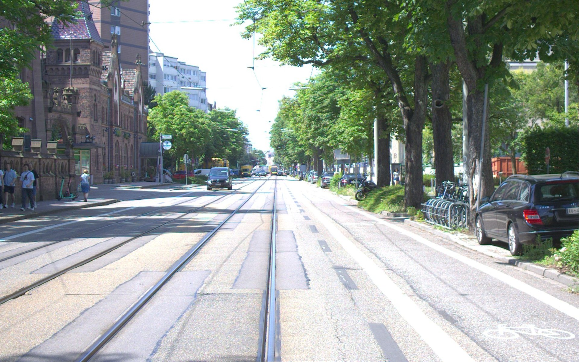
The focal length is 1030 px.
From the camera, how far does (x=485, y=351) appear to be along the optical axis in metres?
8.79

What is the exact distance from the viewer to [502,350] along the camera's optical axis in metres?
8.78

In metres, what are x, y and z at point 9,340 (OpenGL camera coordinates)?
(-2.45, -1.43, -9.11)

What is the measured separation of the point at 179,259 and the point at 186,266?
4.07 ft

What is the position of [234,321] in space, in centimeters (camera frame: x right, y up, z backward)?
(-53, -142, -1020)

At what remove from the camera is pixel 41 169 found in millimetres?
40382

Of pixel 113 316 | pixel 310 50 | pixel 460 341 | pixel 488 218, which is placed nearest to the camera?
pixel 460 341

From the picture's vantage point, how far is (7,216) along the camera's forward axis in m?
33.5

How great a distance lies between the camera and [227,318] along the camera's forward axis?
34.1 feet

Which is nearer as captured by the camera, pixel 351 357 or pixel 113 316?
pixel 351 357

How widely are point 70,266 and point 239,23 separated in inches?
1203

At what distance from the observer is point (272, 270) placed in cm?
1519

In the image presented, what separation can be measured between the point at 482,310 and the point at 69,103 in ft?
229

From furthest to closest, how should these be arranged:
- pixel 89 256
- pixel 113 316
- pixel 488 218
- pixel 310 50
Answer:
pixel 310 50
pixel 488 218
pixel 89 256
pixel 113 316

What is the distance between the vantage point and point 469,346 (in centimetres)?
906

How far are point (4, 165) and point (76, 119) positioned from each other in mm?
41313

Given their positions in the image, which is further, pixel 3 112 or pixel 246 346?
pixel 3 112

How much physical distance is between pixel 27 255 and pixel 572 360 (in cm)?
1206

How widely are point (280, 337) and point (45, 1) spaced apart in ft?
89.1

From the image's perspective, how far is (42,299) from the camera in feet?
39.1

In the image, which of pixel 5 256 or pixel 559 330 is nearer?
pixel 559 330

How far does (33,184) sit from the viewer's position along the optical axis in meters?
38.8

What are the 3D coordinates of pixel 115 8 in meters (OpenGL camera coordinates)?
(-6.25, 6.10, -37.59)
